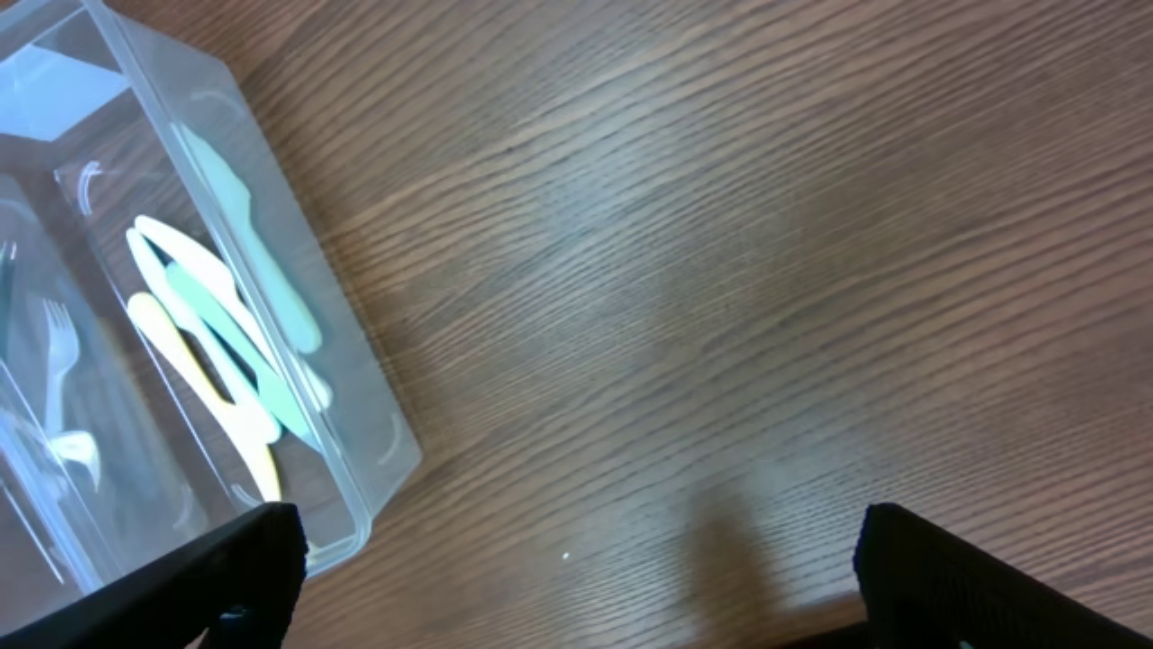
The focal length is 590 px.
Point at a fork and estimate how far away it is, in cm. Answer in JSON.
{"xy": [62, 330], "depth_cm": 42.8}
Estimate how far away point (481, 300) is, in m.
0.37
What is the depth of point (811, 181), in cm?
32.3
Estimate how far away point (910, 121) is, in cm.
30.9
